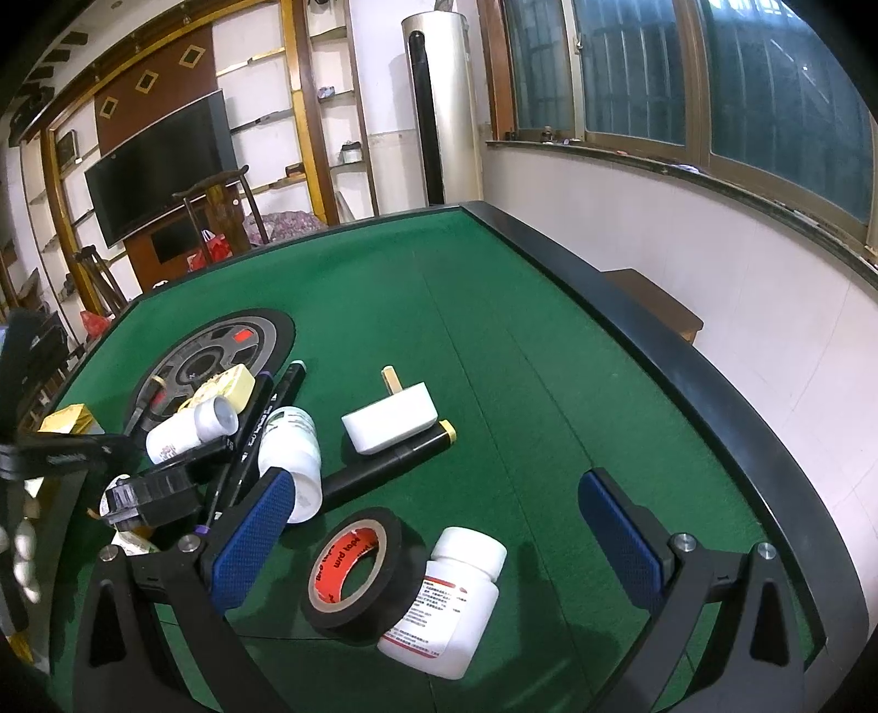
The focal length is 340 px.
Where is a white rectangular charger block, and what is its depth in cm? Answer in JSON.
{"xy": [404, 414], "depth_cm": 18.5}
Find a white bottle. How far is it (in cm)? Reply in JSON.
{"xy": [437, 637], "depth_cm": 8.6}
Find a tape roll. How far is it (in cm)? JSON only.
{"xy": [355, 620], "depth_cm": 8.8}
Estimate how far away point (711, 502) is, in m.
0.134
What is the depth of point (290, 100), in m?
1.483
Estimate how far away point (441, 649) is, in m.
0.083
